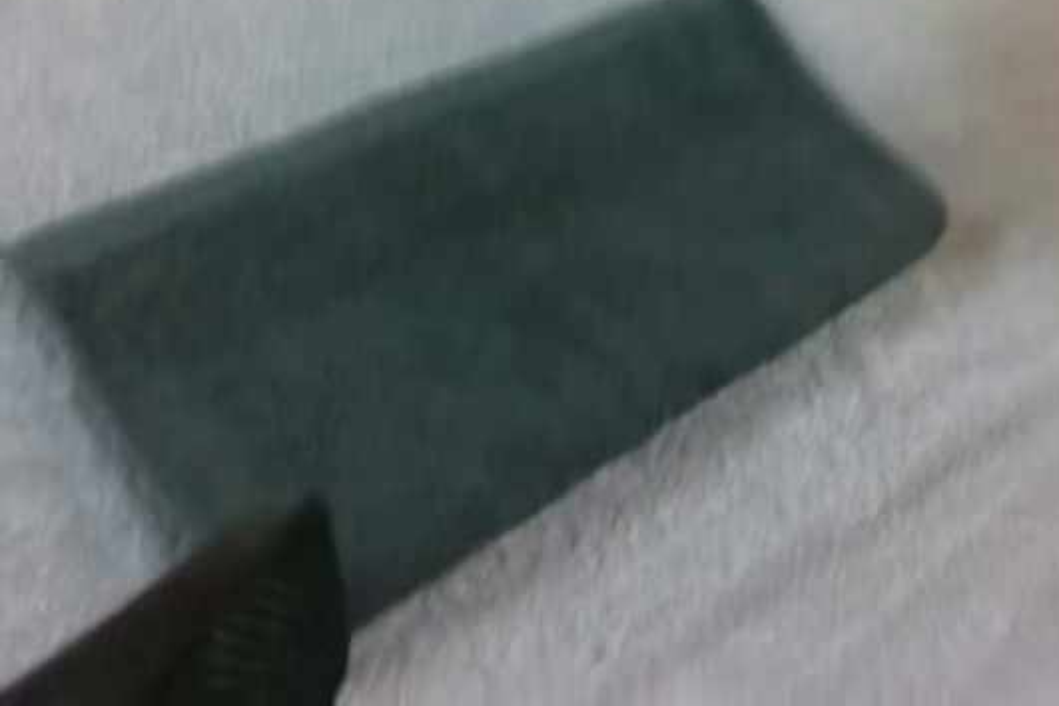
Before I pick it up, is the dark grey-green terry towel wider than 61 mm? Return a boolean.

true

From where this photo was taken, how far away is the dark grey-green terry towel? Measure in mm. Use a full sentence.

The depth of the dark grey-green terry towel is 373 mm.

